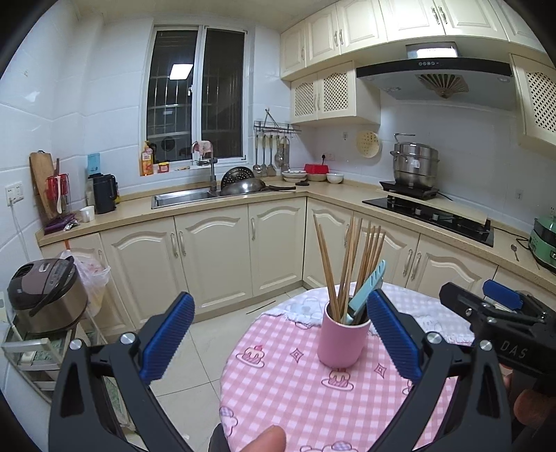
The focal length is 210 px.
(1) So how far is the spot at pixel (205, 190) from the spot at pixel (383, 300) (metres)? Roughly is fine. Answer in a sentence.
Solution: The direct distance between the spot at pixel (205, 190) and the spot at pixel (383, 300) works out to 1.6 metres.
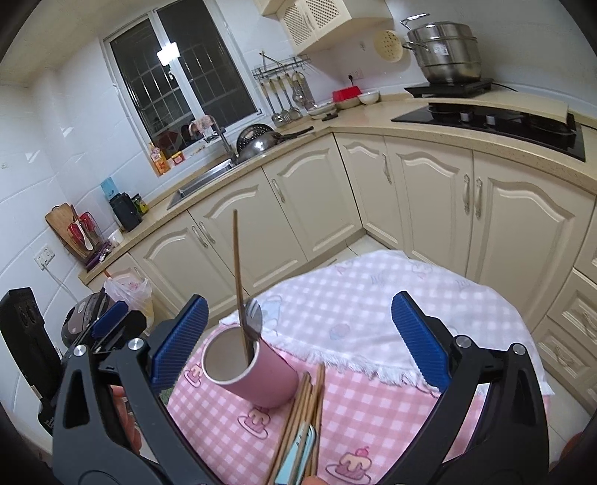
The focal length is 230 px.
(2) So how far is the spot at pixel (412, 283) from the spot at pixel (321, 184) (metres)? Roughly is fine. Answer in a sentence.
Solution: The direct distance between the spot at pixel (412, 283) and the spot at pixel (321, 184) works out to 1.0 metres.
